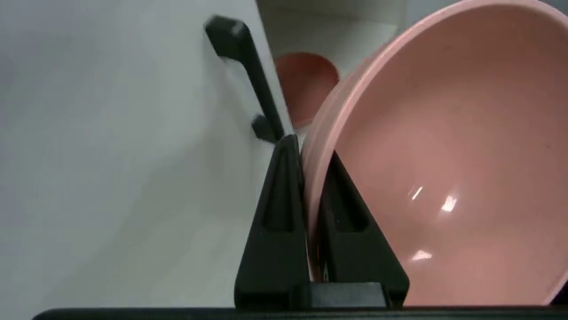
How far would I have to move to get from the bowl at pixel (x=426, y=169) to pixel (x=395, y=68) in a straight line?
6.9 cm
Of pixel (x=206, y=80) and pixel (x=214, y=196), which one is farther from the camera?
pixel (x=214, y=196)
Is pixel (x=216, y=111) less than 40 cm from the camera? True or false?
true
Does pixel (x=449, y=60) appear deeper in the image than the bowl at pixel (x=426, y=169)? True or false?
false
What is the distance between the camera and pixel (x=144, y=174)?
14.5 cm
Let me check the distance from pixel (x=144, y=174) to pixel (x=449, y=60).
15.9 cm
